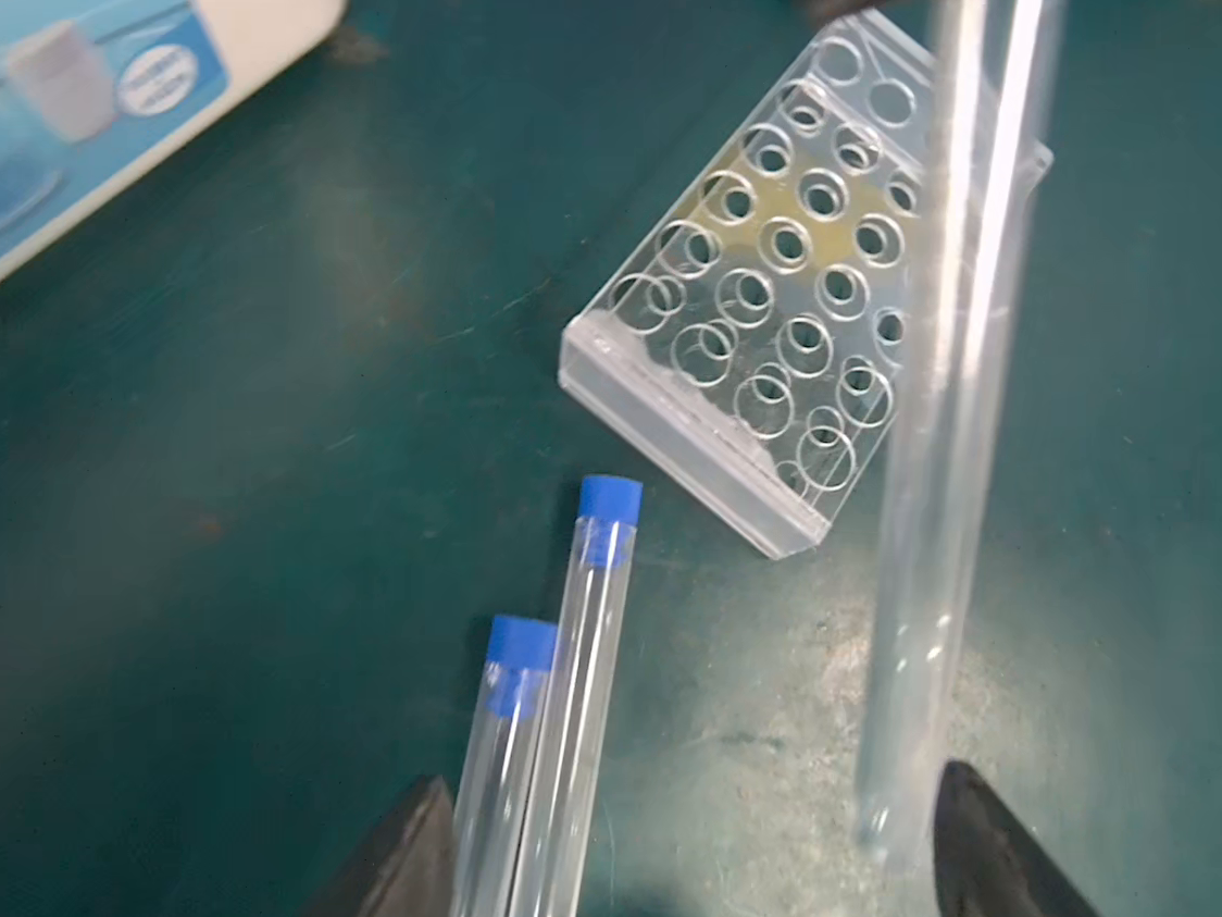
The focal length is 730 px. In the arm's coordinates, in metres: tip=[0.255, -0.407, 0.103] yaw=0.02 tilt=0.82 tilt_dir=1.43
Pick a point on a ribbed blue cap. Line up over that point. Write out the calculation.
Ribbed blue cap: at (612, 496)
Spot straight below the gripper: (616, 736)
Gap right in the image ≈ -0.004 m
Gap up in the image ≈ 0.051 m
Image right, in the arm's axes = (cos(yaw), sin(yaw)) = (cos(0.02), sin(0.02)) = (1.000, 0.020)
Image up, in the arm's axes = (-sin(yaw), cos(yaw)) = (-0.020, 1.000)
Move = gap right × image right + gap up × image up = -0.004 × (1.000, 0.020) + 0.051 × (-0.020, 1.000) = (-0.005, 0.051) m
Goal = tip + move = (0.255, -0.407) + (-0.005, 0.051) = (0.250, -0.356) m
Distance to move = √((-0.005)² + 0.051²) = 0.051 m
Lined up before the move (within 0.02 m)? 0.051 ≥ 0.02, so no
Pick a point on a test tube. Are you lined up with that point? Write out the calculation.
Test tube: at (598, 573)
Spot straight below the gripper: (616, 736)
Gap right in the image ≈ -0.006 m
Gap up in the image ≈ 0.034 m
Image right, in the arm's axes = (cos(yaw), sin(yaw)) = (cos(0.02), sin(0.02)) = (1.000, 0.020)
Image up, in the arm's axes = (-sin(yaw), cos(yaw)) = (-0.020, 1.000)
Move = gap right × image right + gap up × image up = -0.006 × (1.000, 0.020) + 0.034 × (-0.020, 1.000) = (-0.007, 0.034) m
Goal = tip + move = (0.255, -0.407) + (-0.007, 0.034) = (0.248, -0.373) m
Distance to move = √((-0.007)² + 0.034²) = 0.035 m
Lined up (within 0.02 m)? 0.035 ≥ 0.02, so no
